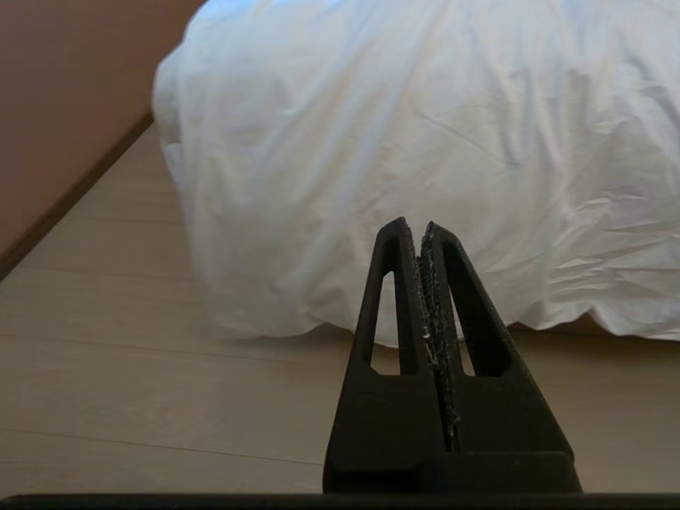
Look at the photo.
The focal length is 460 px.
For this image, determine the depth of pixel (481, 187).
1) 59.3 cm 2) 37.5 cm 3) 23.7 cm 4) 15.0 cm
1) 59.3 cm

Report the depth value at pixel (276, 295).
1) 44.0 cm 2) 25.9 cm 3) 74.9 cm 4) 127.5 cm
3) 74.9 cm

distance from camera to pixel (577, 203)?
1) 17.0 cm 2) 109.8 cm 3) 59.0 cm 4) 31.7 cm
3) 59.0 cm

How far does pixel (259, 46) lie from the point of view of this shot?
1) 33.1 cm 2) 122.3 cm 3) 63.6 cm 4) 17.2 cm
3) 63.6 cm

Not the pixel distance, the real one: how far is pixel (259, 46) from pixel (494, 130)?
1) 91.2 cm 2) 55.4 cm 3) 33.7 cm
3) 33.7 cm

Tell me the distance between the camera and the hanging duvet at (497, 142).
1) 38.0 cm 2) 57.4 cm
2) 57.4 cm

